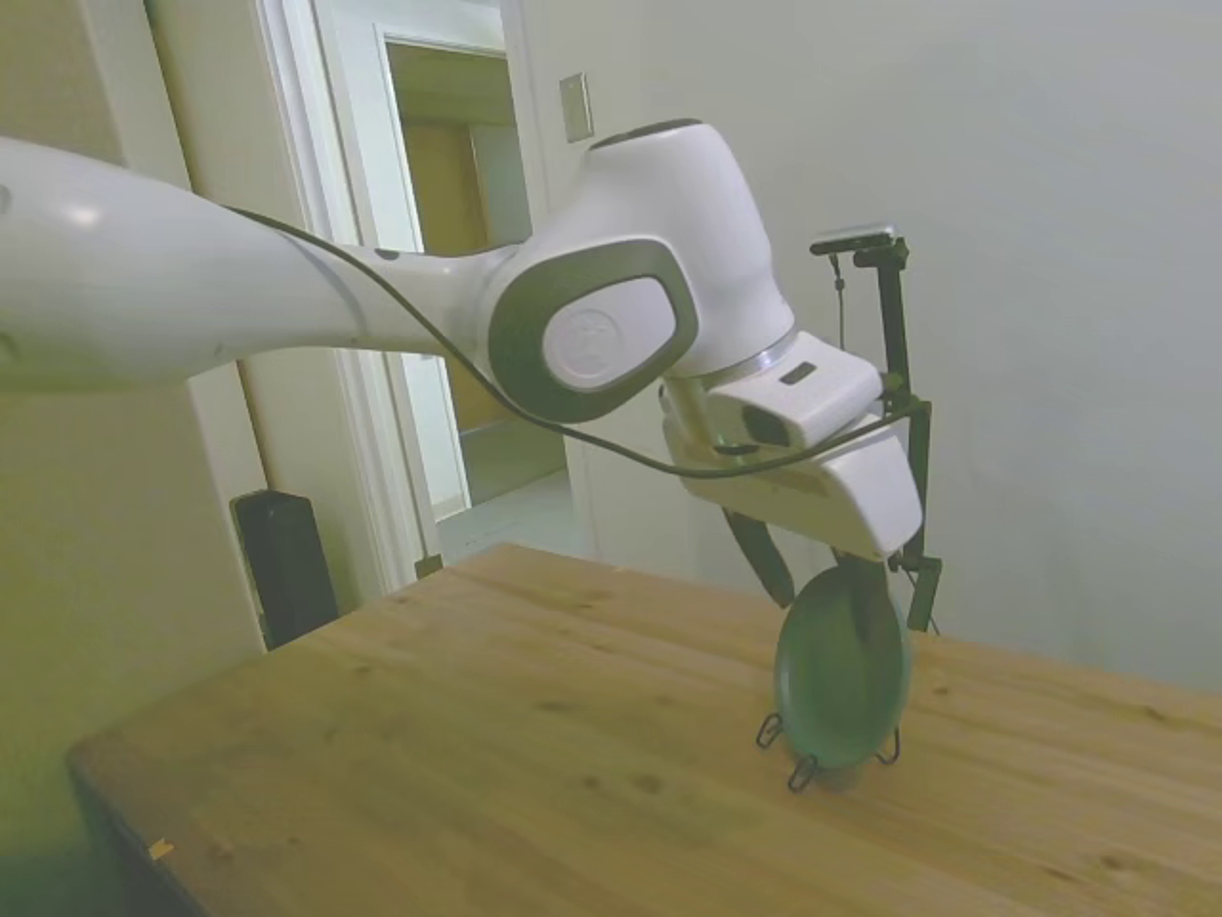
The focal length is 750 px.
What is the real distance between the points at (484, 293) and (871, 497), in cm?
23.3
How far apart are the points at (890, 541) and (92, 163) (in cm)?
41.7
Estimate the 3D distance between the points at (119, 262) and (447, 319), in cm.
19.2
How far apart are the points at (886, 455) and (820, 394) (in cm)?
5.0
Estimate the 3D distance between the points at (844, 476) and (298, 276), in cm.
31.9
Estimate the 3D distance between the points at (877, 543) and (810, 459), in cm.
5.9
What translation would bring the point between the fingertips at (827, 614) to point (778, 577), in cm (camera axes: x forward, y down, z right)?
2.6, -2.2, -3.0
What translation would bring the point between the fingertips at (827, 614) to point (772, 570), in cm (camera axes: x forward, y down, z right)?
2.2, -2.8, -3.5
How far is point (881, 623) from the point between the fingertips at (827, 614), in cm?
5.1
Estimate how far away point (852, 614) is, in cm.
48.4
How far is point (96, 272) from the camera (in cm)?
30.3
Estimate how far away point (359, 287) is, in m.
0.445
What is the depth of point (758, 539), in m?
0.546
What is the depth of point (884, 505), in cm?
40.1
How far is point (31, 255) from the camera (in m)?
0.293
